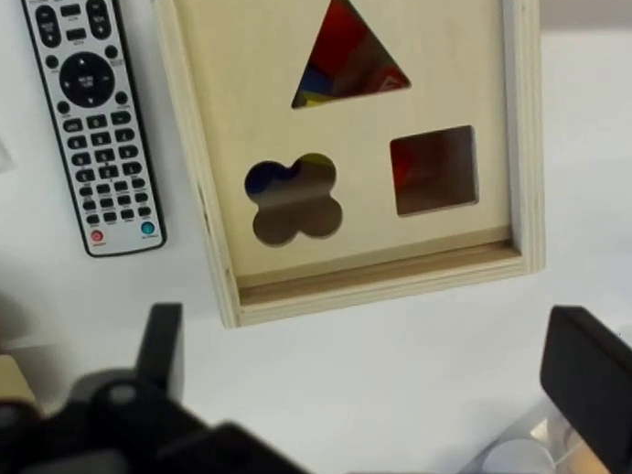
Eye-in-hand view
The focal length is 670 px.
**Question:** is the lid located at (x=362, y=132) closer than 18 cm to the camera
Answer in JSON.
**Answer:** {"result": false}

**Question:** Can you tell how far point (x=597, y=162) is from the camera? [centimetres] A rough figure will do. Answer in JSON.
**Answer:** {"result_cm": 44}

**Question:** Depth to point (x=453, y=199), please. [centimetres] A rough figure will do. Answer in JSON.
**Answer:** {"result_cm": 30}

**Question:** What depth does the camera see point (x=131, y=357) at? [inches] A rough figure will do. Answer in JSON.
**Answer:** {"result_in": 18}

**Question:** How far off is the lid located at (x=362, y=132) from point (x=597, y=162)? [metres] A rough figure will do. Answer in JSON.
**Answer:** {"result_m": 0.22}

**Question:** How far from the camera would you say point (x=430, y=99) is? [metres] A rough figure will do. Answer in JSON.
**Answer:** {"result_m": 0.28}

